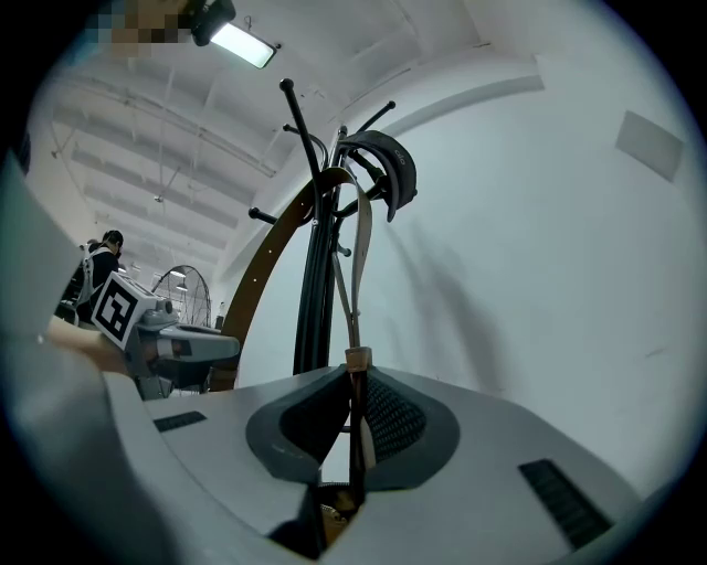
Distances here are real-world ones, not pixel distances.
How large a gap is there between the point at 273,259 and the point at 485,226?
486mm

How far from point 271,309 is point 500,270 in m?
1.143

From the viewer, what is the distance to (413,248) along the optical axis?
47.8cm

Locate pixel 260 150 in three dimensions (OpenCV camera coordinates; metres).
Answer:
(-1.375, -1.903, 1.848)

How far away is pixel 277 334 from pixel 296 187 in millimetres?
1218

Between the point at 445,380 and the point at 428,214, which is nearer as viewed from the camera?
the point at 445,380

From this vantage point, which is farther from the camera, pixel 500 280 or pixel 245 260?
pixel 245 260

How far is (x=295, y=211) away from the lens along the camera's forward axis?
238mm

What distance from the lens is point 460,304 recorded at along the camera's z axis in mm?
356

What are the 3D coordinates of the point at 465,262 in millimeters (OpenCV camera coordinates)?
(276, -50, 373)

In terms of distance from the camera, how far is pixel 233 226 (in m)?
3.532

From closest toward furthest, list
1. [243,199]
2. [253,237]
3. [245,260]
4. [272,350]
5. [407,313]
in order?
[407,313]
[272,350]
[253,237]
[245,260]
[243,199]

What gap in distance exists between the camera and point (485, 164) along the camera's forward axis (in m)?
0.383

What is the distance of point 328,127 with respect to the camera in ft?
4.440

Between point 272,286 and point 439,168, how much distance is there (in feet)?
3.784

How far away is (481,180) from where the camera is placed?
38.6cm

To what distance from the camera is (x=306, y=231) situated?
97.7 centimetres
